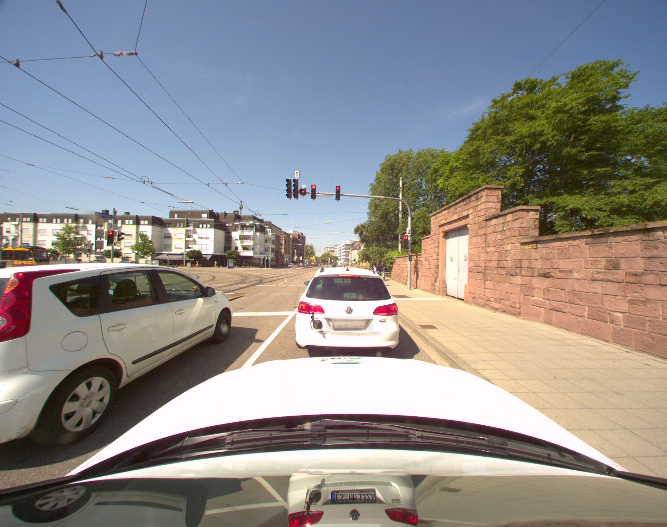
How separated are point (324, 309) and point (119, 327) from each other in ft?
8.05

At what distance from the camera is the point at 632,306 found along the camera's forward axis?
13.0 ft

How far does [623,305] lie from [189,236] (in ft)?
248

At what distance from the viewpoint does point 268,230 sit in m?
76.1

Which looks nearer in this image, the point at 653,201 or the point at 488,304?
the point at 488,304

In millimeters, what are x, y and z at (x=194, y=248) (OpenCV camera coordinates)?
(-37381, -3524, 65150)

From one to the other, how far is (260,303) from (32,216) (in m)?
89.9

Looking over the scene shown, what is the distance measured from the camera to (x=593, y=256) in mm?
4582

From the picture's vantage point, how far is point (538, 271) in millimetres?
5809

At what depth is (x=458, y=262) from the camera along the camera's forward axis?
10267 millimetres

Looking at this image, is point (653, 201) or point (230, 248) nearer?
point (653, 201)

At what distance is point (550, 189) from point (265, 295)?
1499 cm

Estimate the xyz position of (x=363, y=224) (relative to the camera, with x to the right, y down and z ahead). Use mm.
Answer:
(2648, -3811, 25905)

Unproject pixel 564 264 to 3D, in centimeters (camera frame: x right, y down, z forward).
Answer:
(469, 5, 517)

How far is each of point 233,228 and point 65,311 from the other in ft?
245

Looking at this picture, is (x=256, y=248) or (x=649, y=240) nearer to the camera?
(x=649, y=240)

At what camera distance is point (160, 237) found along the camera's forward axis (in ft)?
214

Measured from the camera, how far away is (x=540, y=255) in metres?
5.79

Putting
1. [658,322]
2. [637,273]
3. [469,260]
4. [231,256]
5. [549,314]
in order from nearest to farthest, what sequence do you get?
[658,322] → [637,273] → [549,314] → [469,260] → [231,256]

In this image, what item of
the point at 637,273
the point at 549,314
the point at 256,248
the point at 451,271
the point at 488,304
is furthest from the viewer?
the point at 256,248

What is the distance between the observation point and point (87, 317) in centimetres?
232

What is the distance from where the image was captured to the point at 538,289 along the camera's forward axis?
5840 millimetres

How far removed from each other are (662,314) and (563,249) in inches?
74.8
